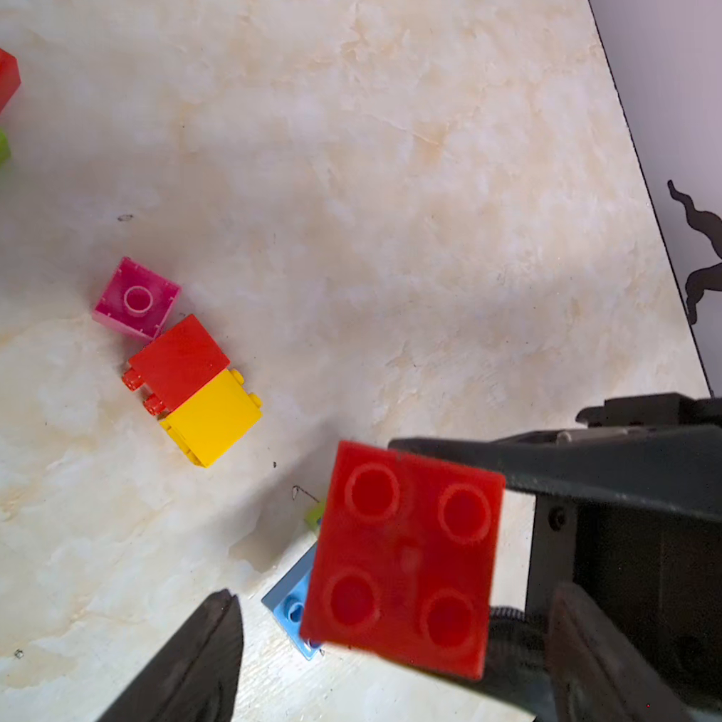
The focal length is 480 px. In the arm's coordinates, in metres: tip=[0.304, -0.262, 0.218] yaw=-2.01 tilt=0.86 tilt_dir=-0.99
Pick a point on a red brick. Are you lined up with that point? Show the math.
Red brick: pixel (404, 556)
Where the gripper would land if lowered vertically: (389, 618)
Offset right in the picture ≈ -0.006 m (measured in the arm's xy plane; from this camera angle, the point appears right of the landing spot)
Offset up in the picture ≈ 0.013 m
Picture right, in the arm's axes = (cos(yaw), sin(yaw)) = (cos(-2.01), sin(-2.01)) = (-0.425, -0.905)
Picture up, in the arm's axes = (-sin(yaw), cos(yaw)) = (0.905, -0.425)
Move = offset right × picture right + offset up × picture up = -0.006 × (-0.425, -0.905) + 0.013 × (0.905, -0.425) = (0.014, 0.000) m
Target = tip + move = (0.304, -0.262) + (0.014, 0.000) = (0.318, -0.262) m
Length of the move = √(0.014² + 0.000²) = 0.014 m
Lined up (within 0.02 m)? 0.014 < 0.02, so yes
